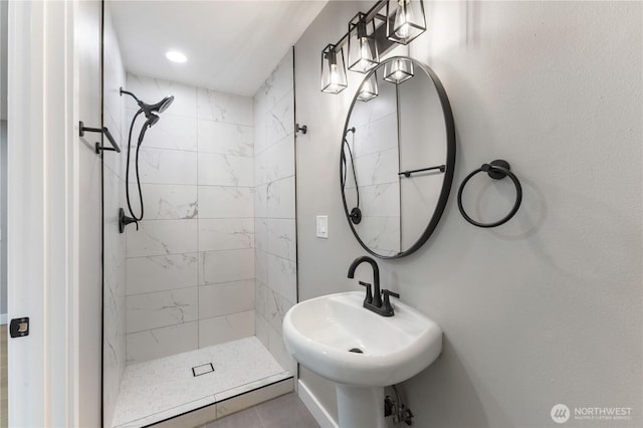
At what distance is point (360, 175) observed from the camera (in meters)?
1.31

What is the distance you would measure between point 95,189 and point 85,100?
1.28 feet

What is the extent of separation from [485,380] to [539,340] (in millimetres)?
224

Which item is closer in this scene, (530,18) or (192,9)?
(530,18)

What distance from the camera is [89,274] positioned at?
1115mm

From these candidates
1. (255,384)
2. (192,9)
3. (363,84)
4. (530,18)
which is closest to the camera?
(530,18)

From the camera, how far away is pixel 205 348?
8.01 ft

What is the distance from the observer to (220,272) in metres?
2.53

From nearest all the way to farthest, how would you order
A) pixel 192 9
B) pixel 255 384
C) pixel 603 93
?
pixel 603 93, pixel 192 9, pixel 255 384

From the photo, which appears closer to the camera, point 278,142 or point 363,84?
point 363,84

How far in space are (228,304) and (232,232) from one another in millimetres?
685

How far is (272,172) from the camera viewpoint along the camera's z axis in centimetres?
228

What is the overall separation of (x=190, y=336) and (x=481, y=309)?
95.1 inches

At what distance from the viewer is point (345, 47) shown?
1.40 m

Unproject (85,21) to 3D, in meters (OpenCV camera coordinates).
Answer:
(-0.95, -0.77, 1.08)

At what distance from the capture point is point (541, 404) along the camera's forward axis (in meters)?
0.69

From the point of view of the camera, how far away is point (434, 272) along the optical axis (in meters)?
0.97

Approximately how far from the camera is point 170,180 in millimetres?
2326

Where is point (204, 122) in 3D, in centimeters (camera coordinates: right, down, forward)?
(-107, -84, 246)

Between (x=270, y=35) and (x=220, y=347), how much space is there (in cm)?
256

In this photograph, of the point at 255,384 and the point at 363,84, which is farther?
the point at 255,384

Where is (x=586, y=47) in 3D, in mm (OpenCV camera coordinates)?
(600, -377, 611)

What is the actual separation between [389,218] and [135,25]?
6.37 ft
